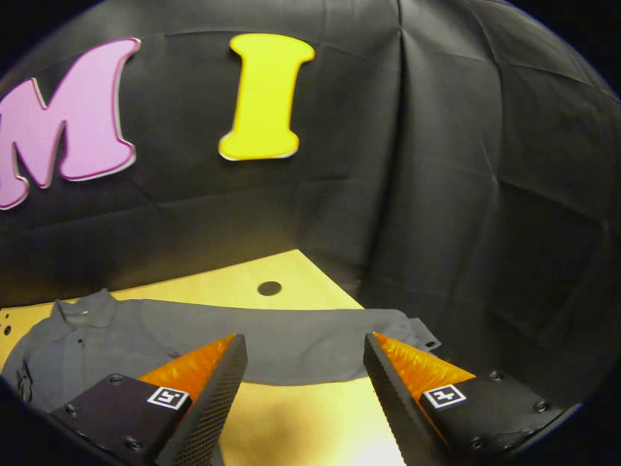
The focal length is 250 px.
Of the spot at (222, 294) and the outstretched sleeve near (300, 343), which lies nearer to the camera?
The outstretched sleeve near (300, 343)
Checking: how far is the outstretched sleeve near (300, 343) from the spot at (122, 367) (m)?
0.325 meters
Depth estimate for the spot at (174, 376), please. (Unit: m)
0.081 meters
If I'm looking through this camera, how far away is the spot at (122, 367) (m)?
0.249 meters
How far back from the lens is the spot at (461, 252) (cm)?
56.8 centimeters
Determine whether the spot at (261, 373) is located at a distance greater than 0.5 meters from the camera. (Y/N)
N
